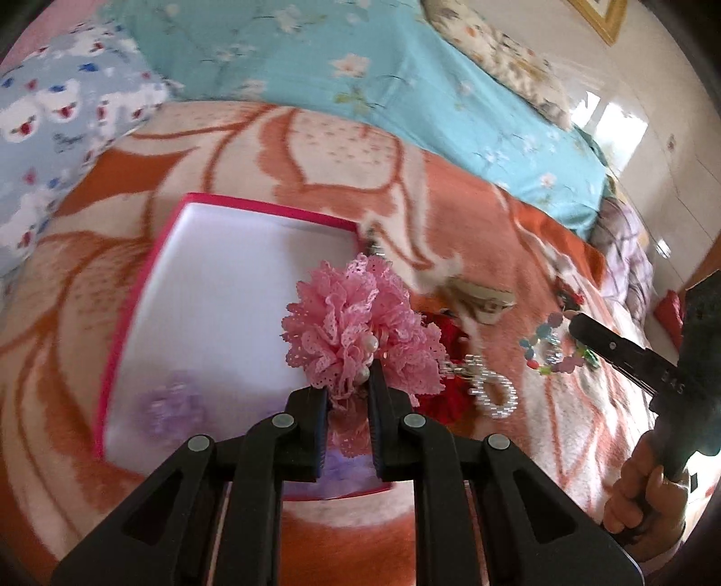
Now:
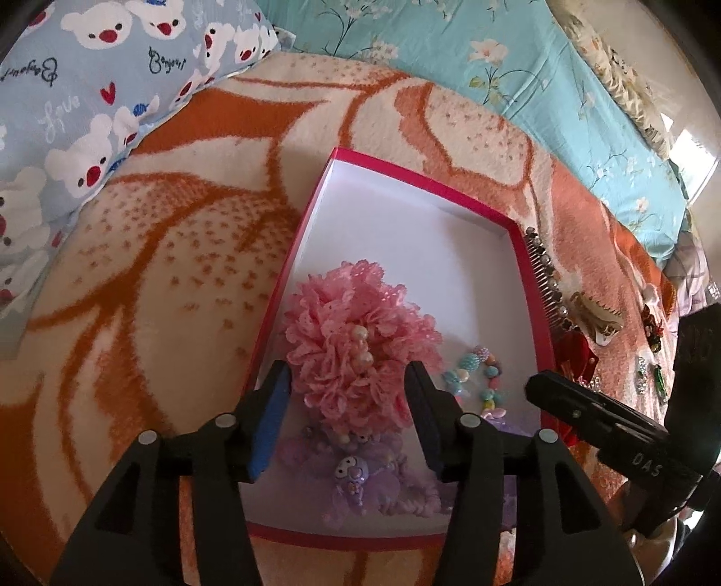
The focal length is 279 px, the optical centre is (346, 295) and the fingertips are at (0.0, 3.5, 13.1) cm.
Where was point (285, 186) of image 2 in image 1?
[154, 231]
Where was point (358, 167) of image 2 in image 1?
[210, 205]
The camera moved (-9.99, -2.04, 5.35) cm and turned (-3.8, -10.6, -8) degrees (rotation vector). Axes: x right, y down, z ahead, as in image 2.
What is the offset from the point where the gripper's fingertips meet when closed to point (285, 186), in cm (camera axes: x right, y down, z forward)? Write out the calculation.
Match in image 1: (154, 231)
Lens distortion: too large to triangulate
Depth by eye ~ 22.3 cm
Right of the camera ~ -5.3 cm
Down from the camera ~ -9.4 cm
Offset = (right, down, depth) - fingertips = (-5.3, -9.4, 22.3) - (0.0, 3.5, 13.1) = (-5.3, -12.9, 9.2) cm
Between the fingers? no
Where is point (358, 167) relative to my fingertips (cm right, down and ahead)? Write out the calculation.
Match in image 1: (210, 205)
Lens distortion: too large to triangulate
Depth by eye ~ 24.2 cm
Right of the camera ~ 1.1 cm
Down from the camera ~ -12.0 cm
Offset = (right, down, depth) - fingertips = (1.1, -12.0, 24.2) - (0.0, 3.5, 13.1) = (1.1, -15.5, 11.1) cm
Between the fingers? no
